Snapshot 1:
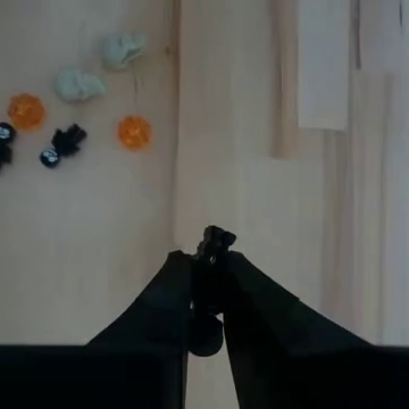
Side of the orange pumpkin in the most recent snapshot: left.
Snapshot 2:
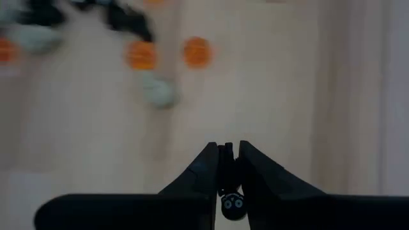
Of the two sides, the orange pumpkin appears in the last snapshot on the left.
